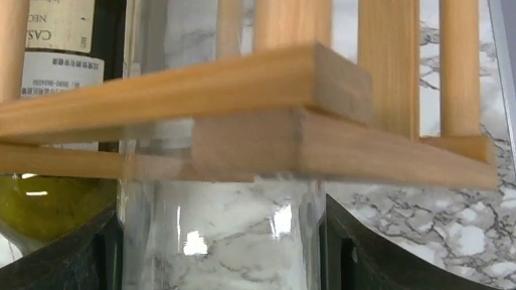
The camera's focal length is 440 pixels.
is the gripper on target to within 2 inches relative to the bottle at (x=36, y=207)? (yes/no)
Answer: No.
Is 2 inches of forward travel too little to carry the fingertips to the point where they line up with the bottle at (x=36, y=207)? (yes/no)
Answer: No.
